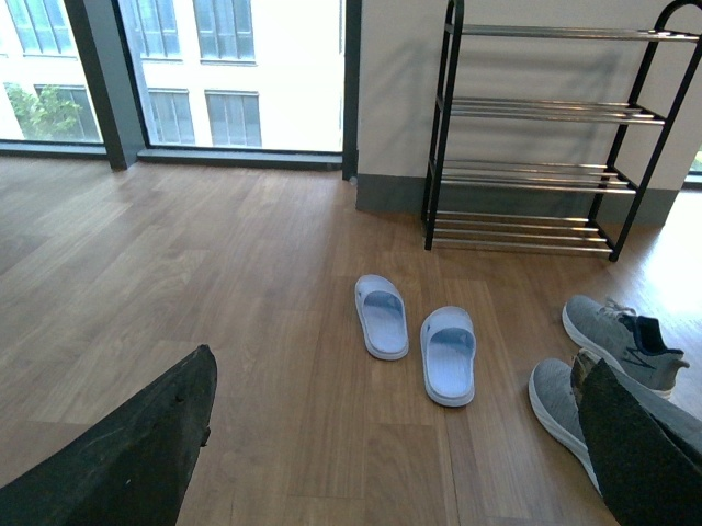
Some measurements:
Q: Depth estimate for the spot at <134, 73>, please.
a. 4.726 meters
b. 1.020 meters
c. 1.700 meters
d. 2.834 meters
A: c.
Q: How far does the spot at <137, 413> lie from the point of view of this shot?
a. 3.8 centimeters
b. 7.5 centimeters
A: b.
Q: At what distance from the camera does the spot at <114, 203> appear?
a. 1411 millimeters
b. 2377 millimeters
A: a.
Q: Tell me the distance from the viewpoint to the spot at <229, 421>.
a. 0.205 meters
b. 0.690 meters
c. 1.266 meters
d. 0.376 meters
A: b.
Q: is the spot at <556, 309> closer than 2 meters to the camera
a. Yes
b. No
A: a.
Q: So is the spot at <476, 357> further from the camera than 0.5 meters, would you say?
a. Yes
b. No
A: a.
